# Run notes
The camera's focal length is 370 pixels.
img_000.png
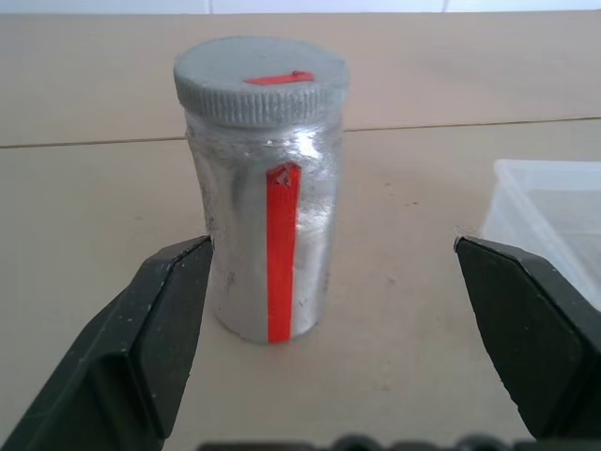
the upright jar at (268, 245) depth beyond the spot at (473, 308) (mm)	27
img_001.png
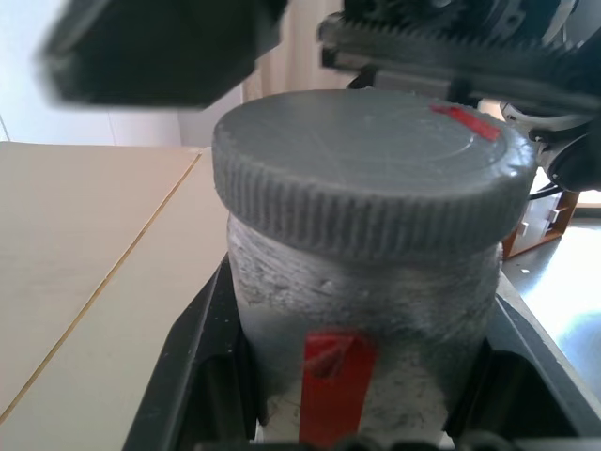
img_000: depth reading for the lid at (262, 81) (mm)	96
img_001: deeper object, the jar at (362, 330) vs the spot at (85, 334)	spot at (85, 334)
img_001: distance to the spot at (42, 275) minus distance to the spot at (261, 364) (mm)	280
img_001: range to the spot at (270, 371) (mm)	62
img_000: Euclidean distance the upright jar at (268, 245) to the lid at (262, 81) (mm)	51
